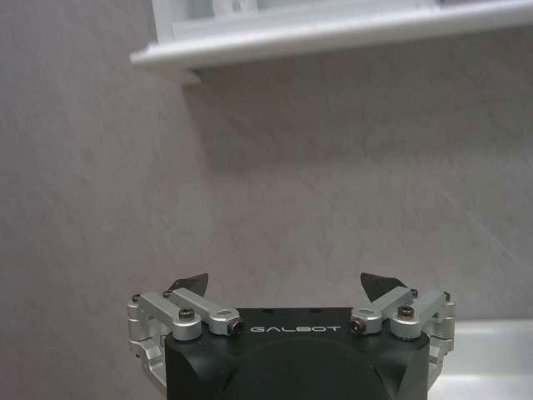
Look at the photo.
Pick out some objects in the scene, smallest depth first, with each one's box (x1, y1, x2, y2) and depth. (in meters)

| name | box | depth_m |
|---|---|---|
| white wall shelf | [131, 0, 533, 83] | 0.331 |
| white sink | [429, 320, 533, 400] | 0.438 |

